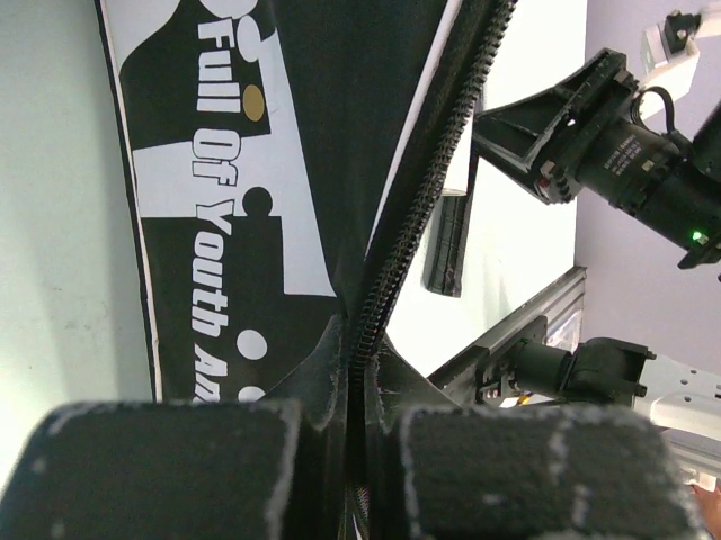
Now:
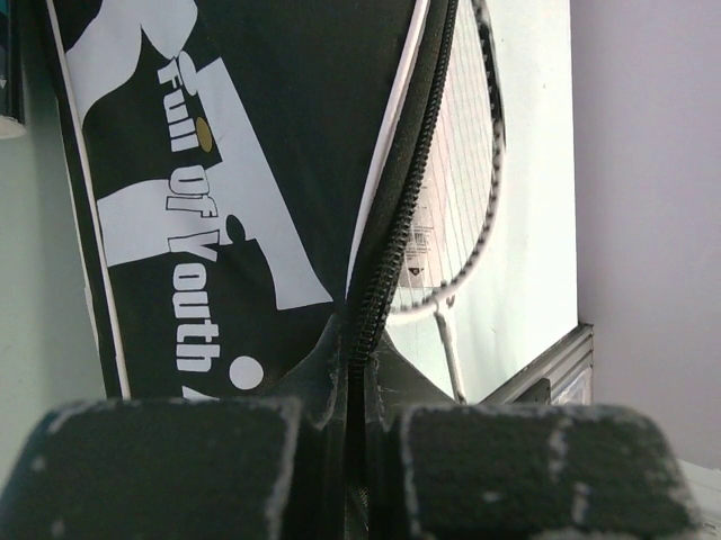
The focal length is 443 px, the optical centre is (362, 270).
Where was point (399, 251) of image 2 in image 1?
moved
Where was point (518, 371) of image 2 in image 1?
[517, 308]
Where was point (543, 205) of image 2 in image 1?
hidden
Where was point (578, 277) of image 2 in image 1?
[575, 219]
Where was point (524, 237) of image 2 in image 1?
hidden
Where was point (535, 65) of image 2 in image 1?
out of view
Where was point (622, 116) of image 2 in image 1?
[634, 46]
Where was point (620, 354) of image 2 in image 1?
[611, 297]
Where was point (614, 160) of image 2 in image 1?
hidden
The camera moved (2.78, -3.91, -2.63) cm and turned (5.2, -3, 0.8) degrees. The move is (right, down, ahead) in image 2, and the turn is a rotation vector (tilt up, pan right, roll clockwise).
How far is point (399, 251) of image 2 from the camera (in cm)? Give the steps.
Match in image 1: it moved, so can't triangulate
Depth ≈ 11.1 cm
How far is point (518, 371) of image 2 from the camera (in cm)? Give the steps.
Match in image 1: (517, 308)
Lens distortion: small
Corrected for the turn = (517, 308) rotated by (-5.2, 3, -0.8) degrees = (546, 348)
Parallax in x = 546 − 518 = 28 px
Pixels from centre = 546 − 362 = 184 px
Depth = (focal length × move right − pixels from centre × move ahead) / parallax = (443 × 2.78 − 184 × (-2.63)) / 28 = (1231.54 − (-483.92)) / 28 = 1715.46 / 28 = 61.3 cm
